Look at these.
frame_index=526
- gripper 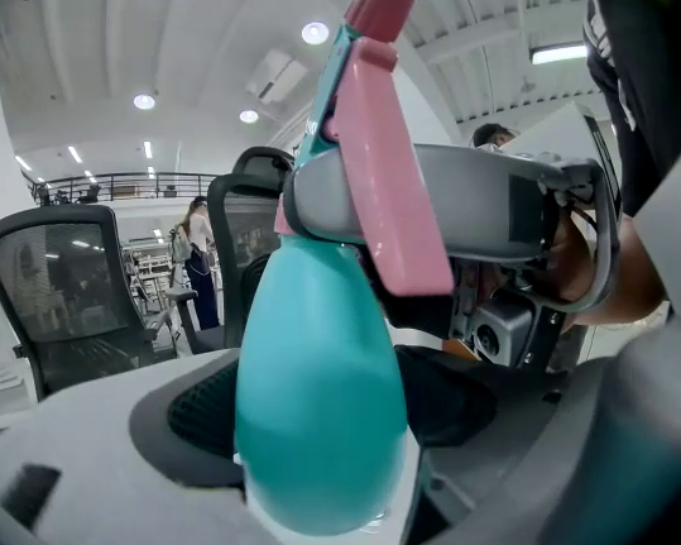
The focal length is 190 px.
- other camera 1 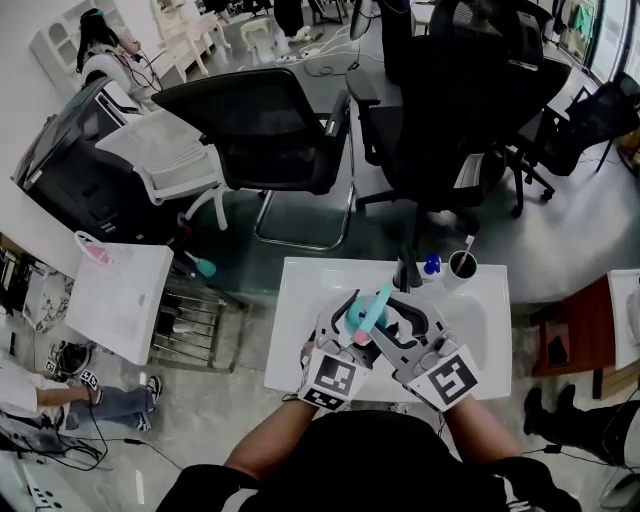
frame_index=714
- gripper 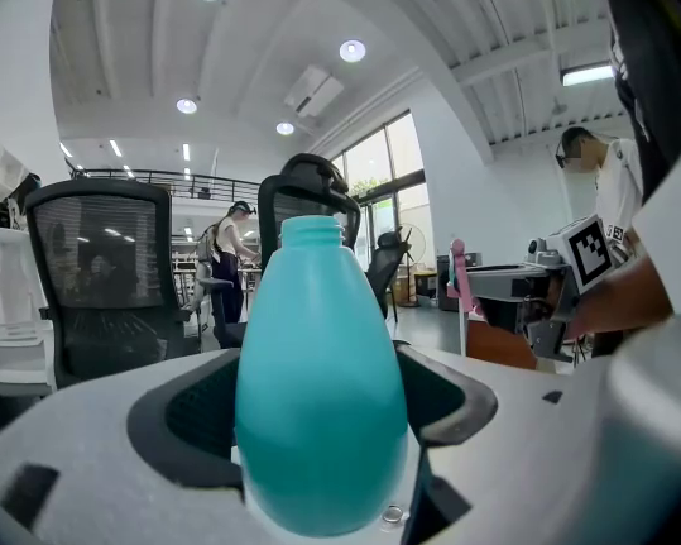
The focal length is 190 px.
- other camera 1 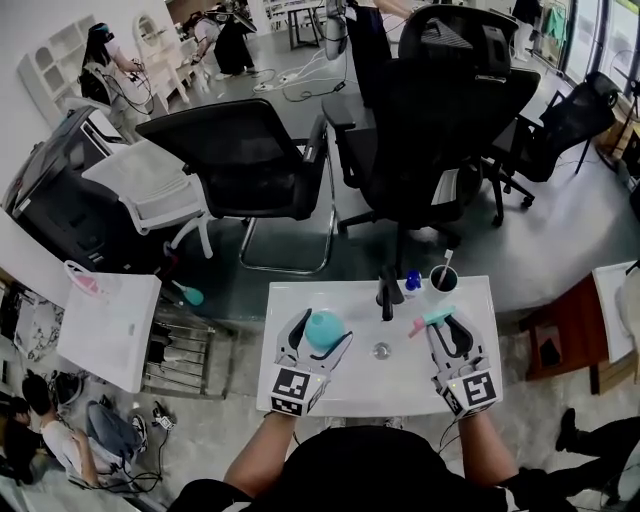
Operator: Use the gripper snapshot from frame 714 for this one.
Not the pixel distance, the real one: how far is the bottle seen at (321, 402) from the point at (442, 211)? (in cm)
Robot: 395.5cm.
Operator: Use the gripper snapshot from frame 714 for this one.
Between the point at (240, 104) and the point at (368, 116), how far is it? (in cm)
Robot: 334.6cm.
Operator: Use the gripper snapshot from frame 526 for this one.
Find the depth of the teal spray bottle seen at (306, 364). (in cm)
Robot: 7.4cm.
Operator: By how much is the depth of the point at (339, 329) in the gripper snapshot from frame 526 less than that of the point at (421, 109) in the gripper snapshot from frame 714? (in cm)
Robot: 305.0cm.
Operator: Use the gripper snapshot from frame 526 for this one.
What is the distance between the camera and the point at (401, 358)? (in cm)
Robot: 10.4cm.
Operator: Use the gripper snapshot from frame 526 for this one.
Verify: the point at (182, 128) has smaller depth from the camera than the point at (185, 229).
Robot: No.
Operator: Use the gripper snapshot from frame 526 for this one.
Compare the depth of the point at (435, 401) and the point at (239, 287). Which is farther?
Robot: The point at (239, 287).
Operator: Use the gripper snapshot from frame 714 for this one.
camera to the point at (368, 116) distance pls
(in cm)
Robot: 395.3cm.
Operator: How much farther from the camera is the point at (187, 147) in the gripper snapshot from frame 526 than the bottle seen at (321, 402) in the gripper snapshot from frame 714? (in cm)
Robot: 352.3cm.
